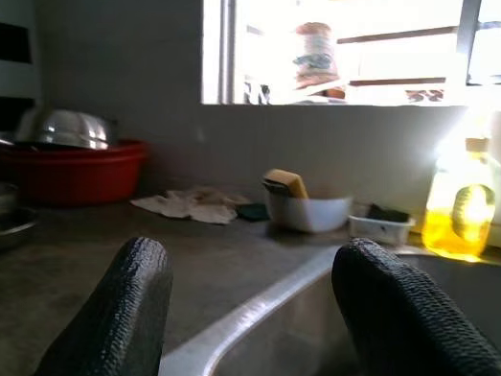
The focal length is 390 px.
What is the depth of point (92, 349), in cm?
6.0
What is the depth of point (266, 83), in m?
0.976
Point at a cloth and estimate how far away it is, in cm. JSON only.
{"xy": [203, 204], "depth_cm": 75.1}
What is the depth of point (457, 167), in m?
0.512
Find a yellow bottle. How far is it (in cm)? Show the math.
Position in the image: (461, 206)
Edges: (448, 256), (477, 138)
Apparent span = √((477 - 448)² + (256 - 138)²) = 122 px
True span ≈ 15.8 cm
Distance = focal length × true span / apparent span = 390 × 15.8 / 122 = 50.5 cm
